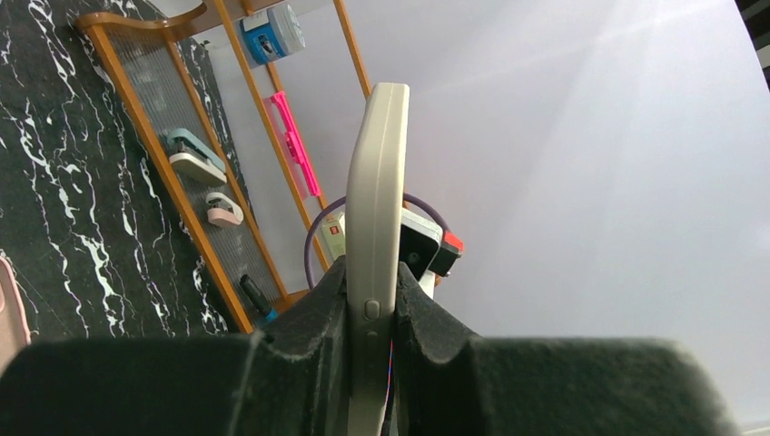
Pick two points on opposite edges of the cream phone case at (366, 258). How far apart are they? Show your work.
Real size ~ 1.4 cm
Edge pixels: (345, 257), (398, 261)
Size in pixels = sqrt((398 - 345)**2 + (261 - 257)**2) = 53 px
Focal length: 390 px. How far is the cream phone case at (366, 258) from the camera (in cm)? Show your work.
Distance = focal length * real size / size in pixels = 390 * 1.4 / 53 = 10.3 cm
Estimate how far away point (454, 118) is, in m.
0.766
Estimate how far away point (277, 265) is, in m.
0.791
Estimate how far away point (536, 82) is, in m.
0.740
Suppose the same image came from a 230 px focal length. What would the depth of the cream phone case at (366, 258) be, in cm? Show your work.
Distance = focal length * real size / size in pixels = 230 * 1.4 / 53 = 6.1 cm
